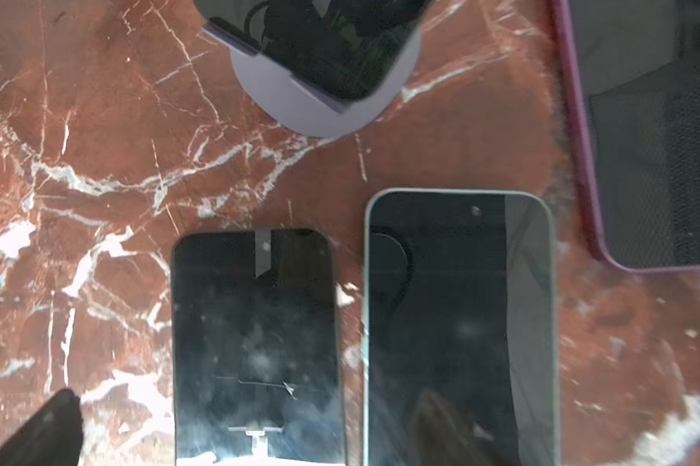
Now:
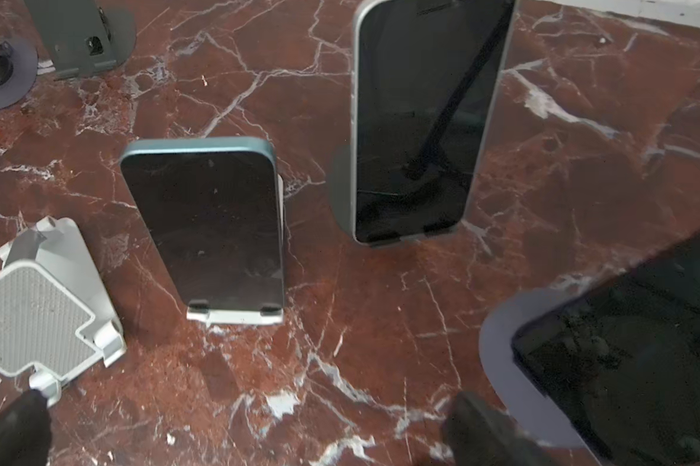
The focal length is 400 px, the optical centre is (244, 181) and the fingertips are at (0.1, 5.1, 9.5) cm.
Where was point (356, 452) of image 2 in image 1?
[113, 252]
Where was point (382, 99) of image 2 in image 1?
out of view
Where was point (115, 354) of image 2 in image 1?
out of view
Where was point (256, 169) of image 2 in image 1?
out of view
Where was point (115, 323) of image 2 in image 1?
out of view
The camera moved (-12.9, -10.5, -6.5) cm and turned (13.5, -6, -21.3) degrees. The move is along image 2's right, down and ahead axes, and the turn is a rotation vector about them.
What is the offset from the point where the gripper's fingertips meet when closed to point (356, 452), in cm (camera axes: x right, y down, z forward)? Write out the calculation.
In image 1: (113, 252)
Lens distortion: small
Without the rotation = (113, 252) rotated by (-13.5, 6, 21.3) degrees = (117, 301)
Disparity in x = 117 - 356 = -239 px
Pixels from centre = 117 - 244 = -127 px
Depth = (focal length * move right - pixels from centre * move ahead) / disparity = (400 * (-12.9) - (-127) * (-6.5)) / (-239) = (-5160 - 825.5) / (-239) = -5985.5 / (-239) = 25.0 cm
Right of the camera: about 7.0 cm
Down from the camera: about 15.8 cm
From the fingertips = (right, down, depth) - fingertips = (7.0, 15.8, 25.0) - (0.1, 5.1, 9.5) = (6.9, 10.7, 15.5) cm
Between the fingers? no
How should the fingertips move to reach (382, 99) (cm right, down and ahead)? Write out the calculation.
In image 1: out of view, so can't triangulate
Depth by eye: about 19.7 cm
Right of the camera: about 6.8 cm
Down from the camera: about -3.8 cm
From the fingertips = (right, down, depth) - fingertips = (6.8, -3.8, 19.7) - (0.1, 5.1, 9.5) = (6.7, -8.9, 10.2) cm
Between the fingers? no
